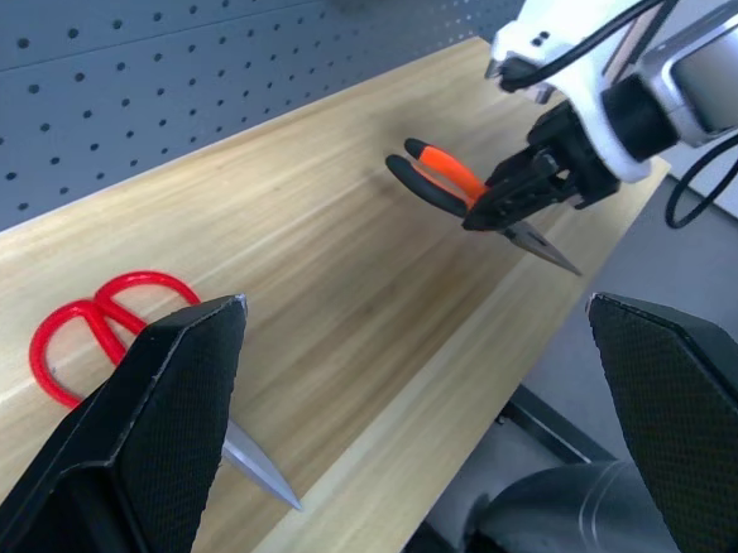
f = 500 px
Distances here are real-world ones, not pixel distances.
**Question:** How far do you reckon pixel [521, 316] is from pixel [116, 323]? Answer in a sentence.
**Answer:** The estimated distance from pixel [116, 323] to pixel [521, 316] is 268 mm.

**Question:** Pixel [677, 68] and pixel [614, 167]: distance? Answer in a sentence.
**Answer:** Taking depth into account, pixel [677, 68] and pixel [614, 167] are 55 mm apart.

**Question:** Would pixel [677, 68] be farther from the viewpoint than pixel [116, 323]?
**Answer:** no

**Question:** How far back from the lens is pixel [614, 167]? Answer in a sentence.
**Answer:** In camera coordinates, pixel [614, 167] has a depth of 269 mm.

